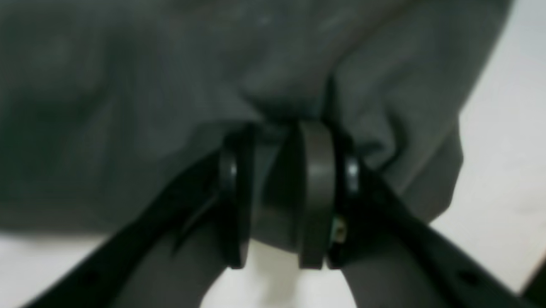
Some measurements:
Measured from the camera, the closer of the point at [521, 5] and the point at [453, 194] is the point at [521, 5].
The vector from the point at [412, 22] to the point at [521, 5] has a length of 43 millimetres.
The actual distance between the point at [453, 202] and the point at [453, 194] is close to 4 millimetres.
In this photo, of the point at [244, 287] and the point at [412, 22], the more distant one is the point at [244, 287].
